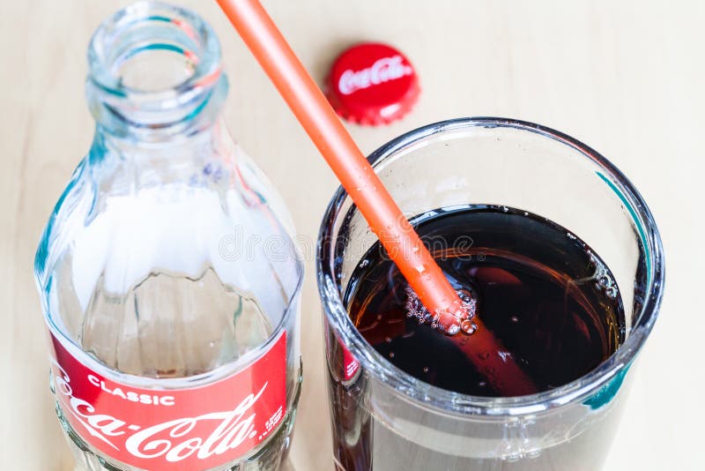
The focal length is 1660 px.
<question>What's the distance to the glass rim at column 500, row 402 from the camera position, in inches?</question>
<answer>The glass rim at column 500, row 402 sits about 16.1in away.</answer>
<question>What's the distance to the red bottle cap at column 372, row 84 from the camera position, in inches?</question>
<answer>The red bottle cap at column 372, row 84 sits about 22.3in away.</answer>
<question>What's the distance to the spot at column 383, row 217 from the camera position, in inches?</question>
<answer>The spot at column 383, row 217 sits about 17.1in away.</answer>
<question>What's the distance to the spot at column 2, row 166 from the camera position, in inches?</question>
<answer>The spot at column 2, row 166 sits about 21.7in away.</answer>
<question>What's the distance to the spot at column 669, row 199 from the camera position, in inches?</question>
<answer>The spot at column 669, row 199 sits about 21.9in away.</answer>
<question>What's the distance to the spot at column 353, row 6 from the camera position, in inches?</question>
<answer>The spot at column 353, row 6 sits about 23.2in away.</answer>
